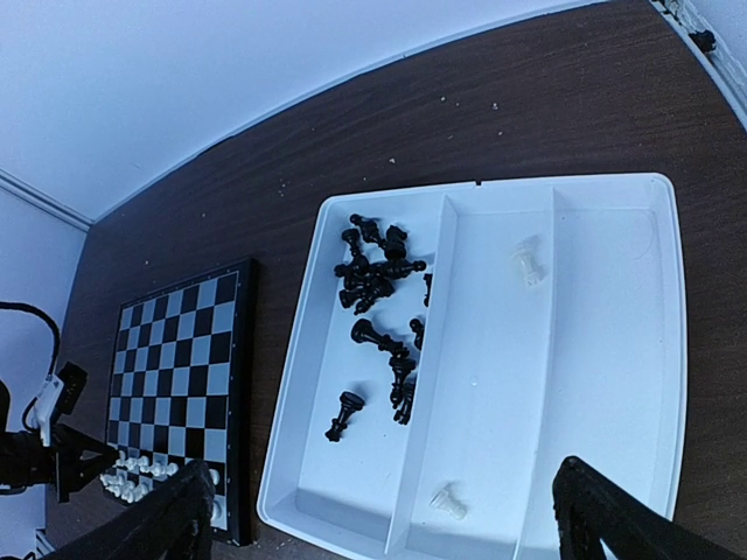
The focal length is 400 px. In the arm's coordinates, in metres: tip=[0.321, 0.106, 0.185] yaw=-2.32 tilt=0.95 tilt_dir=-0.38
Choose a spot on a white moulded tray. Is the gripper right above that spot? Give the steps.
White moulded tray: at (564, 366)
Spot straight below the gripper: (506, 461)
Offset right in the image ≈ 0.044 m
Offset up in the image ≈ 0.057 m
Image right, in the arm's axes = (cos(yaw), sin(yaw)) = (cos(-2.32), sin(-2.32)) = (-0.681, -0.732)
Image up, in the arm's axes = (-sin(yaw), cos(yaw)) = (0.732, -0.681)
Move = offset right * image right + offset up * image up = 0.044 * (-0.681, -0.732) + 0.057 * (0.732, -0.681) = (0.012, -0.071) m
Goal = tip + move = (0.321, 0.106) + (0.012, -0.071) = (0.333, 0.035) m
Length of the move = sqrt(0.012^2 + (-0.071)^2) = 0.072 m
Lined up (within 0.02 m)? 0.072 >= 0.02, so no
